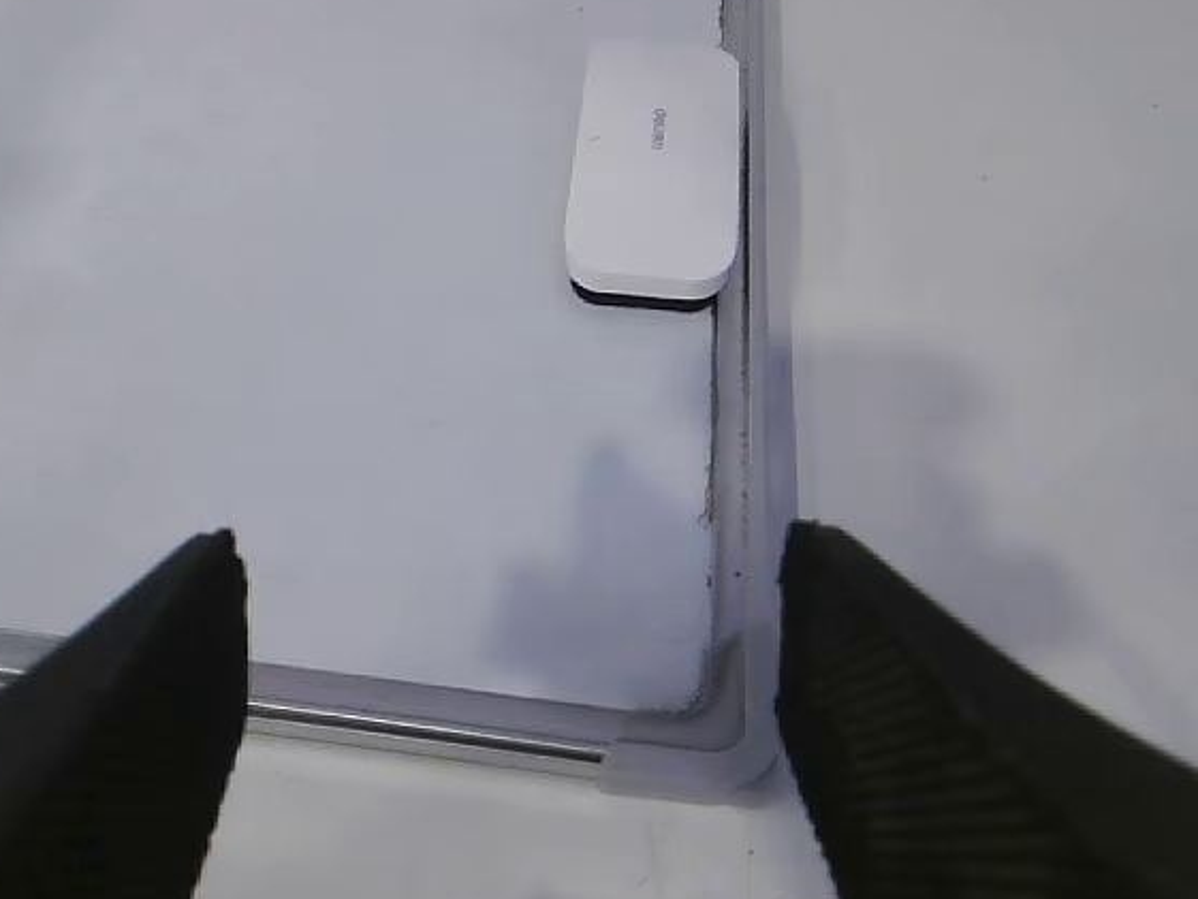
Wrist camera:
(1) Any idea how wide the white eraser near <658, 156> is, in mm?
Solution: 63 millimetres
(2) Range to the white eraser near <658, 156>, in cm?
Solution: 40.0 centimetres
